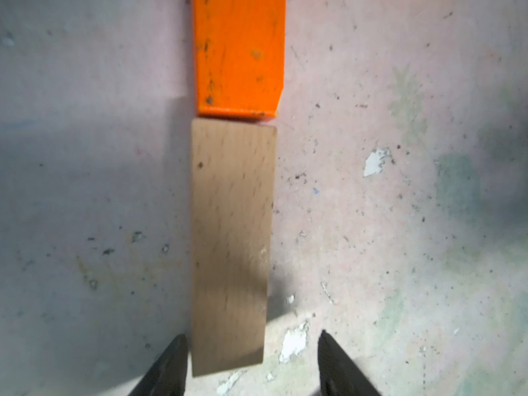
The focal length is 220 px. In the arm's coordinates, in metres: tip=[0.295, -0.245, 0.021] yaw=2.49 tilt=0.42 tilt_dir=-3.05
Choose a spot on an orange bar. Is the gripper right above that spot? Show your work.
Orange bar: at (238, 58)
Spot straight below the gripper: (252, 336)
Offset right in the image ≈ -0.007 m
Offset up in the image ≈ 0.097 m
Image right, in the arm's axes = (cos(yaw), sin(yaw)) = (cos(2.49), sin(2.49)) = (-0.795, 0.606)
Image up, in the arm's axes = (-sin(yaw), cos(yaw)) = (-0.606, -0.795)
Move = offset right × image right + offset up × image up = -0.007 × (-0.795, 0.606) + 0.097 × (-0.606, -0.795) = (-0.053, -0.081) m
Target = tip + move = (0.295, -0.245) + (-0.053, -0.081) = (0.242, -0.326) m
Length of the move = √((-0.053)² + (-0.081)²) = 0.097 m
Lined up (within 0.02 m)? 0.097 ≥ 0.02, so no
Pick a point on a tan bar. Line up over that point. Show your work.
Tan bar: at (230, 246)
Spot straight below the gripper: (252, 336)
Offset right in the image ≈ -0.010 m
Offset up in the image ≈ 0.041 m
Image right, in the arm's axes = (cos(yaw), sin(yaw)) = (cos(2.49), sin(2.49)) = (-0.795, 0.606)
Image up, in the arm's axes = (-sin(yaw), cos(yaw)) = (-0.606, -0.795)
Move = offset right × image right + offset up × image up = -0.010 × (-0.795, 0.606) + 0.041 × (-0.606, -0.795) = (-0.017, -0.039) m
Target = tip + move = (0.295, -0.245) + (-0.017, -0.039) = (0.278, -0.284) m
Length of the move = √((-0.017)² + (-0.039)²) = 0.043 m
Lined up already (within 0.02 m)? 0.043 ≥ 0.02, so no
